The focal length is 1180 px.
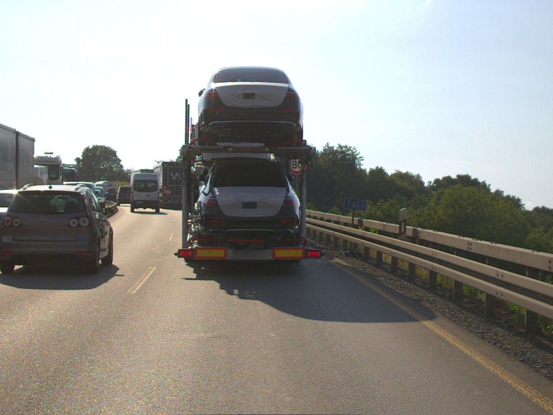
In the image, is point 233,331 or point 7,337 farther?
point 233,331

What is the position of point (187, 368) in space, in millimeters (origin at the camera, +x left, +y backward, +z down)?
(766, -10138, 1366)

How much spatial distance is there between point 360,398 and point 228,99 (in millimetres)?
11812

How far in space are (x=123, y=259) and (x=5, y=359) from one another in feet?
47.3

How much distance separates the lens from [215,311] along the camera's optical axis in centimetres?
1497

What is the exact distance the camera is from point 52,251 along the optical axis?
19668 millimetres

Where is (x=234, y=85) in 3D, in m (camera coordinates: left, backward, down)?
(0.73, -20.31, -2.08)

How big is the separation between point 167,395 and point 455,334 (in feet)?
15.3

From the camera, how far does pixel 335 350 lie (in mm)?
11343

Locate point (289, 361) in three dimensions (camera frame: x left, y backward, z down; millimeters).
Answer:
(-114, -10731, 1382)

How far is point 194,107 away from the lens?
24.6 meters

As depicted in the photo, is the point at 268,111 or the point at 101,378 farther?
the point at 268,111

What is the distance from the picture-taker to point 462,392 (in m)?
9.09

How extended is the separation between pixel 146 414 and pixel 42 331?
4.84 meters

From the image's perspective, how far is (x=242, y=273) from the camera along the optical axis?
21416 millimetres

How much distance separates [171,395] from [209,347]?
99.5 inches

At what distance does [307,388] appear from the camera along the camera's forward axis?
917cm

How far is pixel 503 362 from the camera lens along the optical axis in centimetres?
1067

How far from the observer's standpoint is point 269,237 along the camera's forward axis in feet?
72.5

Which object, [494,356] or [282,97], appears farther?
[282,97]

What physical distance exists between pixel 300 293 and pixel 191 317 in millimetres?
3678

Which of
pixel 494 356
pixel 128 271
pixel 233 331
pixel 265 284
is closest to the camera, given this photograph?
pixel 494 356

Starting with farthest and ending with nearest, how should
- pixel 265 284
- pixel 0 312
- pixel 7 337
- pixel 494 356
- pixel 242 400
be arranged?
pixel 265 284, pixel 0 312, pixel 7 337, pixel 494 356, pixel 242 400
